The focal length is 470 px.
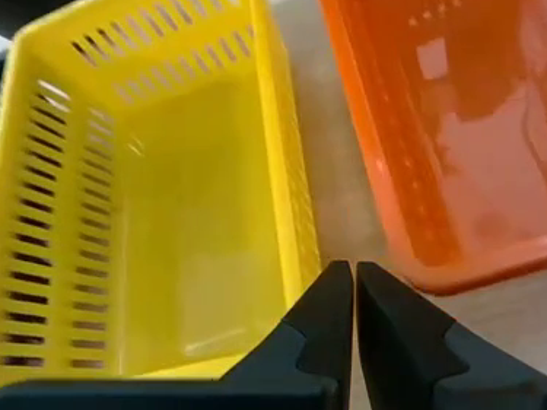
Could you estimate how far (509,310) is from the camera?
14.5 centimetres

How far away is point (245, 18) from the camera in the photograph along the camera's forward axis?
19.5 cm

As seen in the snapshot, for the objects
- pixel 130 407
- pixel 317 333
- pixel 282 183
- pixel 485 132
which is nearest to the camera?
pixel 130 407

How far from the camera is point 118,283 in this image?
203 millimetres

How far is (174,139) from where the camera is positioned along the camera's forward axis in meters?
0.221

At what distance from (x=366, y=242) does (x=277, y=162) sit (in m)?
0.058

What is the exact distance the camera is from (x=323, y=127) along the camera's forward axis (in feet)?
0.631

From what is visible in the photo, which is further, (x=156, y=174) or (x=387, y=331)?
(x=156, y=174)

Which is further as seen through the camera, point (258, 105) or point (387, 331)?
point (258, 105)

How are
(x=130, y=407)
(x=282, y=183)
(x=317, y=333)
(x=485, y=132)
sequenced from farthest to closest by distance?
(x=485, y=132) > (x=282, y=183) > (x=317, y=333) > (x=130, y=407)

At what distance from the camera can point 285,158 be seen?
0.433 ft

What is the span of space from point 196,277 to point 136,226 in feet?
0.135

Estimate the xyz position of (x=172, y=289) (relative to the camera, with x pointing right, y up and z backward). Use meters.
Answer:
(-0.040, -0.034, -0.193)

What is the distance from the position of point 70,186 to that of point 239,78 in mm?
87

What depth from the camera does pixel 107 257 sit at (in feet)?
0.673

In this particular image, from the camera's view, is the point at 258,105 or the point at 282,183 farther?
the point at 258,105

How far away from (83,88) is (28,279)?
8.8 centimetres

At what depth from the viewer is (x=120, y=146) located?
22.9 cm

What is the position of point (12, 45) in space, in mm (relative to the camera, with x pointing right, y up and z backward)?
(-105, 64, -196)

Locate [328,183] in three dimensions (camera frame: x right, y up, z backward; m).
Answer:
(0.022, 0.009, -0.183)

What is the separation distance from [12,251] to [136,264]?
0.156 feet

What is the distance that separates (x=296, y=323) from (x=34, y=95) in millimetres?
172

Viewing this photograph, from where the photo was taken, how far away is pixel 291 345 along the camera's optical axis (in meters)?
0.066
